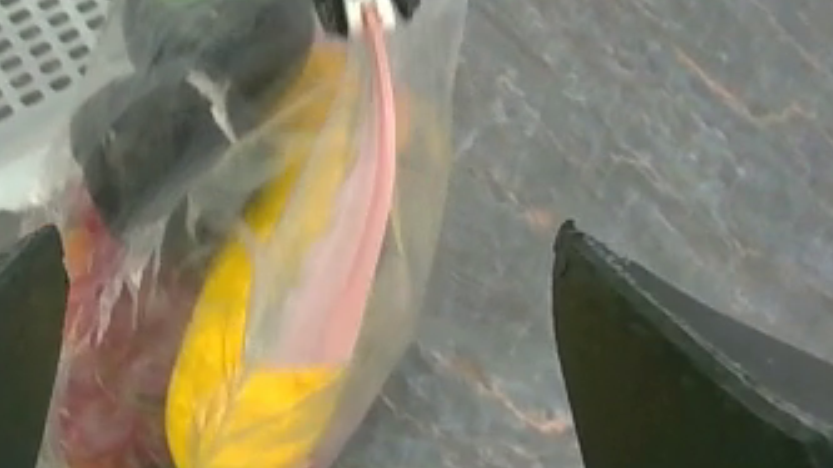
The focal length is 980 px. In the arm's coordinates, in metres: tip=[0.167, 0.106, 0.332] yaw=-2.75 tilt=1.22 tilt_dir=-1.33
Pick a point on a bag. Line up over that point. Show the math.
Bag: at (256, 171)
Going straight down, the gripper lands at: (37, 390)
Gap right in the image ≈ 0.026 m
Gap up in the image ≈ 0.045 m
Image right, in the arm's axes = (cos(yaw), sin(yaw)) = (cos(-2.75), sin(-2.75)) = (-0.924, -0.382)
Image up, in the arm's axes = (-sin(yaw), cos(yaw)) = (0.382, -0.924)
Move = gap right * image right + gap up * image up = 0.026 * (-0.924, -0.382) + 0.045 * (0.382, -0.924) = (-0.007, -0.052) m
New position = tip + move = (0.167, 0.106) + (-0.007, -0.052) = (0.160, 0.054) m
Distance to move = sqrt((-0.007)^2 + (-0.052)^2) = 0.052 m
Lined up already (within 0.02 m)? 0.052 >= 0.02, so no
